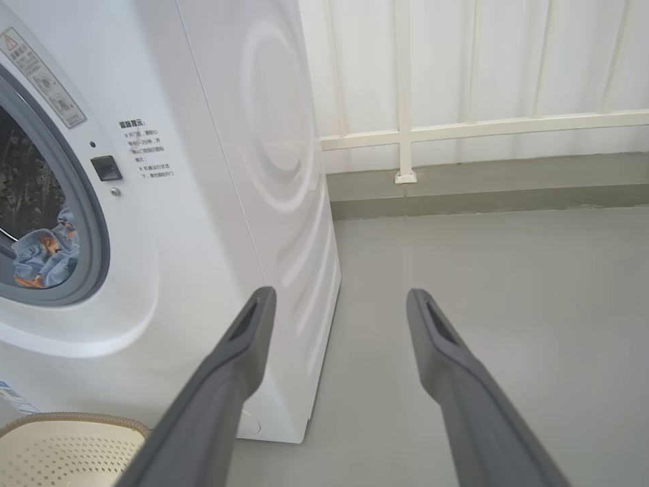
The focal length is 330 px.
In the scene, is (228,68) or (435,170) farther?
(435,170)

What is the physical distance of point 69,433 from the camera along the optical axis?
447mm

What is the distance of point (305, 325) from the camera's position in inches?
19.08

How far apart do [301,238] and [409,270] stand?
14.23 inches

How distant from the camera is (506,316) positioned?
586 millimetres

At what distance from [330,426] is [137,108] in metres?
0.46

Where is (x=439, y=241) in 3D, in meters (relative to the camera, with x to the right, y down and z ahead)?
(0.290, -0.005, 0.829)

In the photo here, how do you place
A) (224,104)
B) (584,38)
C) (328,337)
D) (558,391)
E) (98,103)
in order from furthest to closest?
(584,38) → (328,337) → (558,391) → (224,104) → (98,103)

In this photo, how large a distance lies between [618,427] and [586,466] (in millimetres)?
74

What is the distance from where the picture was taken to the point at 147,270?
34.4 cm

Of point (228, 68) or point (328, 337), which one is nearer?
point (228, 68)

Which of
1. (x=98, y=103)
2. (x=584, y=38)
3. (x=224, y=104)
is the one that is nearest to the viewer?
(x=98, y=103)

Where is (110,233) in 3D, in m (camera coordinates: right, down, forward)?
(-0.211, -0.010, 0.333)

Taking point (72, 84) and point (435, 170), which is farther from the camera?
point (435, 170)

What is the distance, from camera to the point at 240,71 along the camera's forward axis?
32.1cm

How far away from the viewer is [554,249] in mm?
721

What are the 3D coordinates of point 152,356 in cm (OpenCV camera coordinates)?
(-20.3, 13.3, 39.8)

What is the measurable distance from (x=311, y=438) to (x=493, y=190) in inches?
29.82

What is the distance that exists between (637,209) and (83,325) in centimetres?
115.6

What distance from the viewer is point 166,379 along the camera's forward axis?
419mm

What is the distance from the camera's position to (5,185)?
0.47 meters

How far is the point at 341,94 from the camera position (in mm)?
952

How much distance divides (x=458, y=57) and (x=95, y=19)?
3.024ft
